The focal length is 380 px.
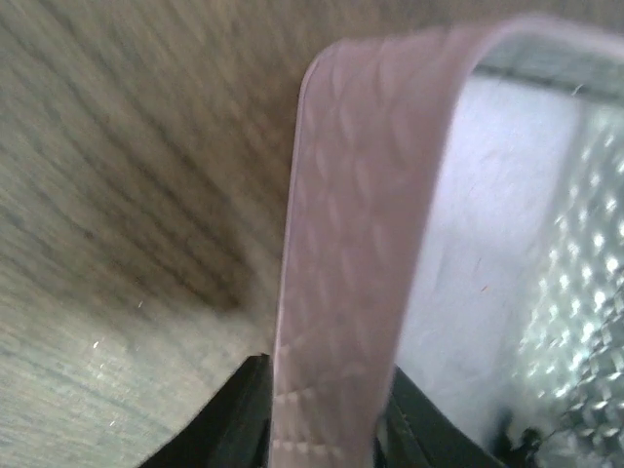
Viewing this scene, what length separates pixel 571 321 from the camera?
0.177 m

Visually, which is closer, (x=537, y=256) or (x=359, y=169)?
(x=359, y=169)

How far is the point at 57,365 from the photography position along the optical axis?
9.0 cm

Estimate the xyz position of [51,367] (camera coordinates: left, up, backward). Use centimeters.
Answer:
(6.3, -3.1, -8.9)

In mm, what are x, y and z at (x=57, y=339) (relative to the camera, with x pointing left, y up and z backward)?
(60, -24, -88)

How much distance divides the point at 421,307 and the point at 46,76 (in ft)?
0.377

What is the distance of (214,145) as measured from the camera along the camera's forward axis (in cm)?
8.8

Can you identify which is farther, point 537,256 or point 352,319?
point 537,256

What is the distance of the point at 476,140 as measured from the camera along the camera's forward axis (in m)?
0.113

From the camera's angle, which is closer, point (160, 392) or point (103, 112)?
point (103, 112)

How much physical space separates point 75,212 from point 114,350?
0.036m

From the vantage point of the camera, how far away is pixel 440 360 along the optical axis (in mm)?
143

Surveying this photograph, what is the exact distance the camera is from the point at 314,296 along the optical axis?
8.7cm

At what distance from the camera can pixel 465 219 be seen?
123 mm

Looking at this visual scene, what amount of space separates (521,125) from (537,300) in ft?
0.268

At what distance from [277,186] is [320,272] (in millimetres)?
26

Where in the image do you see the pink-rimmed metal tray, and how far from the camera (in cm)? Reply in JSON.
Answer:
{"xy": [351, 245], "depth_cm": 7.5}

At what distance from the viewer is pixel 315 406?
0.087m
